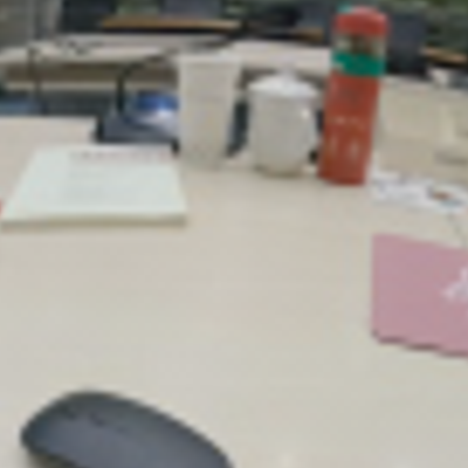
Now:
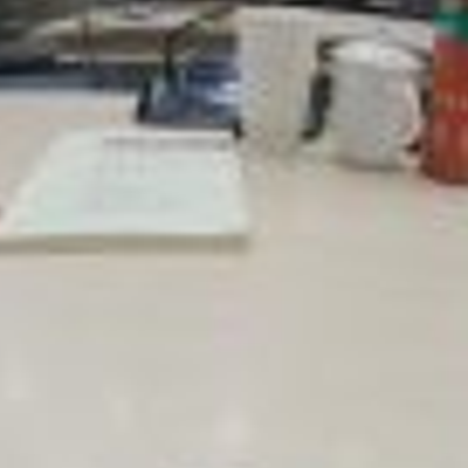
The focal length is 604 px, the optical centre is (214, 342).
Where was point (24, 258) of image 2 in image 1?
[26, 232]
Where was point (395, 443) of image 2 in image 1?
[285, 327]
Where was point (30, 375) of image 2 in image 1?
[49, 297]
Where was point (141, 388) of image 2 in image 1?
[123, 302]
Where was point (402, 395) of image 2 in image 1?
[291, 305]
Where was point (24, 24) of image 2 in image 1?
out of view
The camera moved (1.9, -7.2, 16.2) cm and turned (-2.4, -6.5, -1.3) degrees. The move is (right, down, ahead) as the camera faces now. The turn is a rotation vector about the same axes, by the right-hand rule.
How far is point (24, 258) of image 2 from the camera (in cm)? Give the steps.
Match in image 1: (26, 232)
Lens distortion: too large to triangulate
Depth by eye ≈ 39.6 cm
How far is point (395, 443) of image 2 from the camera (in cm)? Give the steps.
Match in image 1: (285, 327)
Lens distortion: too large to triangulate
Depth by eye ≈ 26.1 cm
